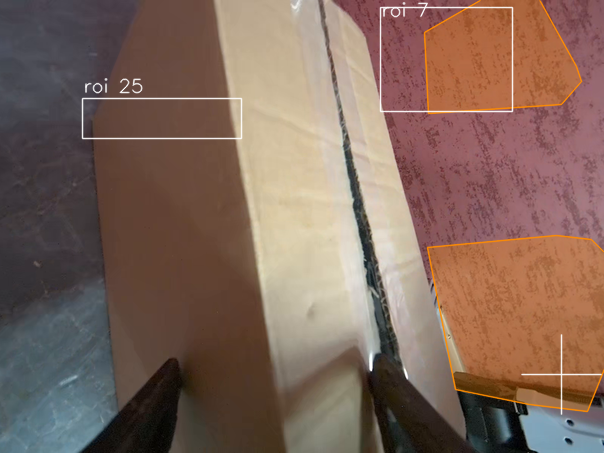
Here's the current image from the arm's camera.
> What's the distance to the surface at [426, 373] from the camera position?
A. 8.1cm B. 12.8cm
B
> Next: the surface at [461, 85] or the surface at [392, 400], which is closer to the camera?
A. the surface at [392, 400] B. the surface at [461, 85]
A
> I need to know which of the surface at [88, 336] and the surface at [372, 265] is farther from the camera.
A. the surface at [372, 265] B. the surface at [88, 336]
B
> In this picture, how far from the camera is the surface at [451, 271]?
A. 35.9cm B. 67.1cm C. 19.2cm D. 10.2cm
B
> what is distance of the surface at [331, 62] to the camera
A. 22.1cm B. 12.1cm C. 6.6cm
B
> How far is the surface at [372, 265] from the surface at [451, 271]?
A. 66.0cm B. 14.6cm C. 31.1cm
A
